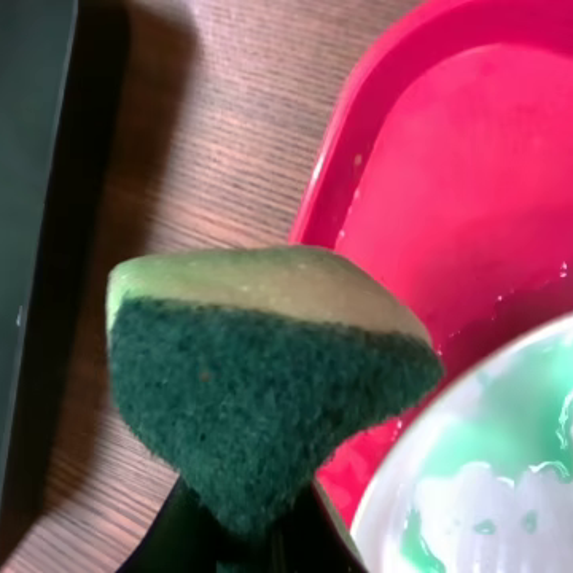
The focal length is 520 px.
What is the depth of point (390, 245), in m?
0.17
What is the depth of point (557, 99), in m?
0.15
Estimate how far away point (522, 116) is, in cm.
15.0
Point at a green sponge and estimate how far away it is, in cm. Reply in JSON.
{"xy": [269, 352], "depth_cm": 6.4}
